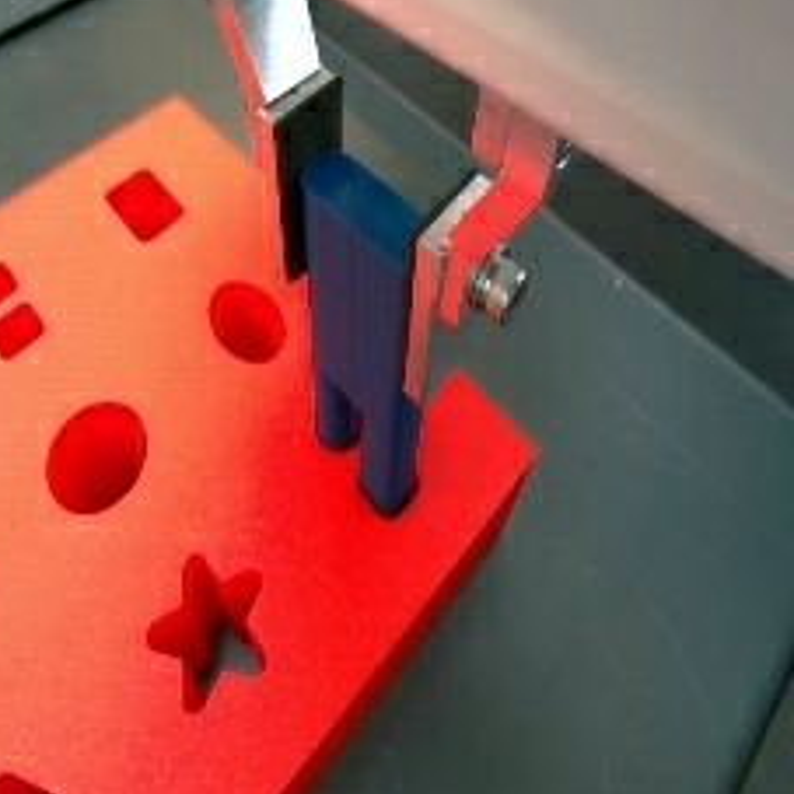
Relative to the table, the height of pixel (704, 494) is 0.0 in.
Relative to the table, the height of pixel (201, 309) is 1.9 in.
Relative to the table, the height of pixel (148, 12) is 0.0 in.
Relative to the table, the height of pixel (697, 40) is 7.5 in.
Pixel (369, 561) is 2.0 in above the table.
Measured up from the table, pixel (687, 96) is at 7.3 in.
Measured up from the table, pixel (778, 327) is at 1.0 in.
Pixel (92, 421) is 1.7 in above the table.
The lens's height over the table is 8.8 in.
